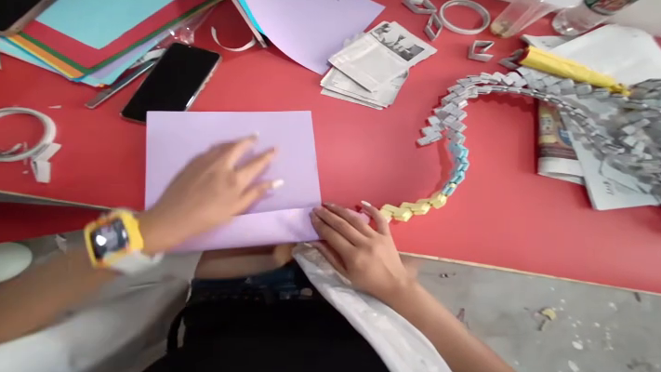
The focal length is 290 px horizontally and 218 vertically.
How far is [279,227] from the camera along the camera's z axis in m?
0.343

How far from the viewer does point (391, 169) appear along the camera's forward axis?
1.358ft

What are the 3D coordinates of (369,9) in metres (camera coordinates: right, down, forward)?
(0.064, -0.380, 0.426)

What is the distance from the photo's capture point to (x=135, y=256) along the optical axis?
236mm

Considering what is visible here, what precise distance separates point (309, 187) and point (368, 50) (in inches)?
11.43

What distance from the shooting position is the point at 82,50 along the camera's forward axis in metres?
0.352

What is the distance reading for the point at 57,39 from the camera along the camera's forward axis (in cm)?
35.3

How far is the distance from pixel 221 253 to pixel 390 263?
27.0 cm

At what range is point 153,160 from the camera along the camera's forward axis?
1.165ft

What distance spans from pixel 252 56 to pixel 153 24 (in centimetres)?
14.8

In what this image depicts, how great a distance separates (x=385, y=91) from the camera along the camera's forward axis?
16.20 inches

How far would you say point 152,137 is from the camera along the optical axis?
353mm

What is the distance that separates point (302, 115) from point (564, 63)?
416 mm

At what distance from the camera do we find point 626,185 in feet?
1.469

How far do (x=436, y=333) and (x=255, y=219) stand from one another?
25.2 centimetres

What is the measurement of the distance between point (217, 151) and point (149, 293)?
329 millimetres

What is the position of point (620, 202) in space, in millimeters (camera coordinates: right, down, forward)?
(424, 30, 447)

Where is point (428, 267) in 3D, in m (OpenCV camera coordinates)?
(0.335, 0.367, 1.084)
